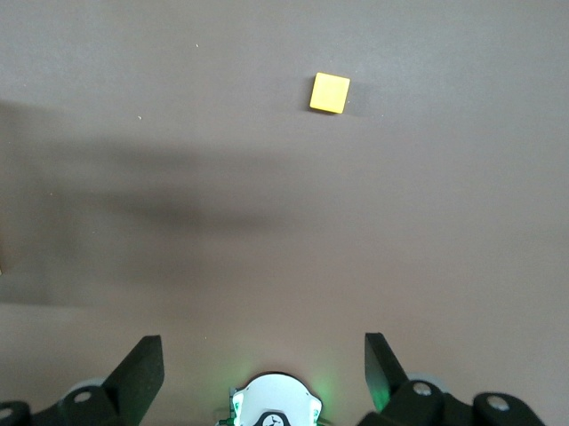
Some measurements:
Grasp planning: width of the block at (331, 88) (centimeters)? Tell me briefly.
Approximately 4.9 cm.
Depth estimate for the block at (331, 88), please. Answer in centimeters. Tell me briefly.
Roughly 50.6 cm.
